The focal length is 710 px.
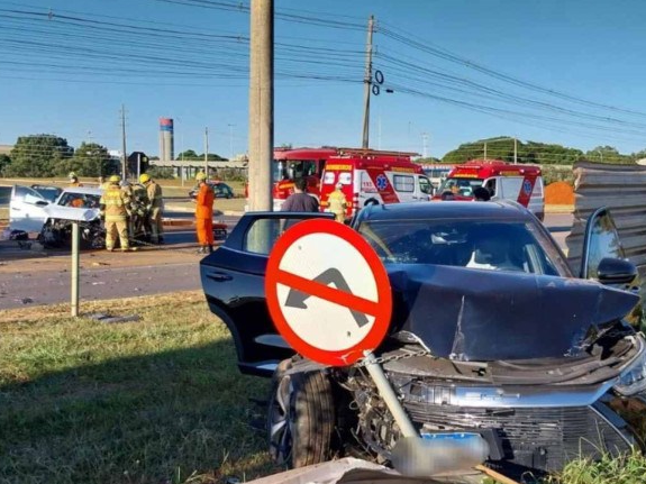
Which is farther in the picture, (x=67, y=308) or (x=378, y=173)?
(x=378, y=173)

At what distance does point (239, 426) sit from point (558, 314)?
225 cm

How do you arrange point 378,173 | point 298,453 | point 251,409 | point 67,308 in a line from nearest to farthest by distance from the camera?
1. point 298,453
2. point 251,409
3. point 67,308
4. point 378,173

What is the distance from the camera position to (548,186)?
179 ft

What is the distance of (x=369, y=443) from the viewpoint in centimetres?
313

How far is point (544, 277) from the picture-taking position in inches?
143

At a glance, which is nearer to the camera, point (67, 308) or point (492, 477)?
point (492, 477)

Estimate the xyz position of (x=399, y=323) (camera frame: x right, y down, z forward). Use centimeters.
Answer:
(34, 36, 317)

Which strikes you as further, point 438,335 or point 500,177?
point 500,177

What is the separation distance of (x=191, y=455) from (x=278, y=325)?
1333mm

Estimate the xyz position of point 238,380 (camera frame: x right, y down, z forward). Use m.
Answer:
(-0.67, 1.10, 5.62)

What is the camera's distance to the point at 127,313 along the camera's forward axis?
8527mm

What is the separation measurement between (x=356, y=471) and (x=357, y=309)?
0.63m

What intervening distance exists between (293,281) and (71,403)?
8.64 ft

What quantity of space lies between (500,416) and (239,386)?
9.67ft

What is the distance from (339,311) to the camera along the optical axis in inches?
115

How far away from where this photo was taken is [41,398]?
201 inches

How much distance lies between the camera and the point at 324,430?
334 centimetres

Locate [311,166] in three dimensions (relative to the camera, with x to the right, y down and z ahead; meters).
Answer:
(-0.48, -3.19, 30.17)

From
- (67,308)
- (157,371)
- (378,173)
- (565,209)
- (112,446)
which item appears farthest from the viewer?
(565,209)

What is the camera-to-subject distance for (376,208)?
5.13m

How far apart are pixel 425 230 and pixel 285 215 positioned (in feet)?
3.19

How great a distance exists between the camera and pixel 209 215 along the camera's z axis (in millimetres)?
15370
